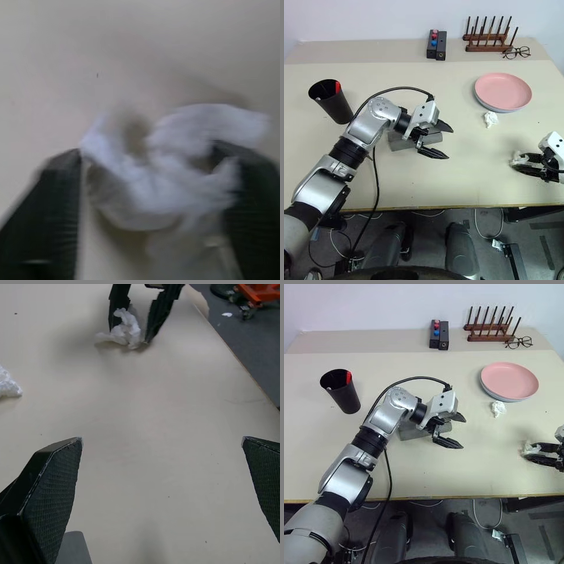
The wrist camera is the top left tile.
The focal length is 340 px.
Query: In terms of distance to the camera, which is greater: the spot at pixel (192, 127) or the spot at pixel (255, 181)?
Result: the spot at pixel (192, 127)
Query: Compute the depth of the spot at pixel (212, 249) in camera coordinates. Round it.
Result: approx. 9 cm
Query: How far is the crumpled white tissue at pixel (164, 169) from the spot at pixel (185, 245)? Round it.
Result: approx. 2 cm
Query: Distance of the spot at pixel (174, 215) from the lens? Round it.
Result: approx. 9 cm
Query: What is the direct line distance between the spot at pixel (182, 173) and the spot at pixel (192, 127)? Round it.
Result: approx. 2 cm
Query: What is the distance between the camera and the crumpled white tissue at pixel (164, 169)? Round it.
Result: approx. 9 cm
